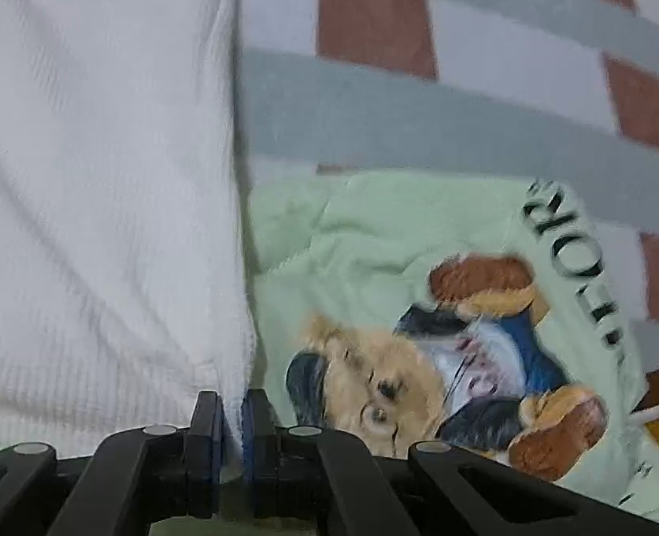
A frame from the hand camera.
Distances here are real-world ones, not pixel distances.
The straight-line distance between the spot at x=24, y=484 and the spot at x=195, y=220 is 158 mm.
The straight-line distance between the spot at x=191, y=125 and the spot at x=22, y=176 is 75 mm.
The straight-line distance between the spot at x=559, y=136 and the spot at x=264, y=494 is 299 mm.
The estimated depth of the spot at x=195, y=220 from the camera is 221 mm.
